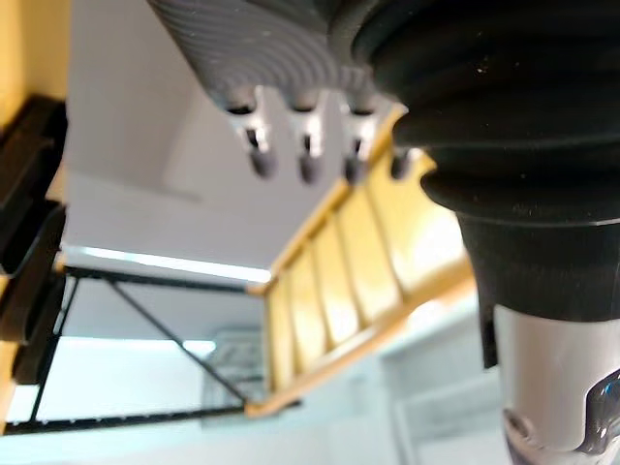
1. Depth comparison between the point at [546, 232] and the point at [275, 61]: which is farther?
point at [275, 61]
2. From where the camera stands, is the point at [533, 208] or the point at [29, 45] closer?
point at [533, 208]
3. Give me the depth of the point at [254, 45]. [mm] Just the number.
78
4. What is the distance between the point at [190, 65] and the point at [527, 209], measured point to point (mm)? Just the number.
93
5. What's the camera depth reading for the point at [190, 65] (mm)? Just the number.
85
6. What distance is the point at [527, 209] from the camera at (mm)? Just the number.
54
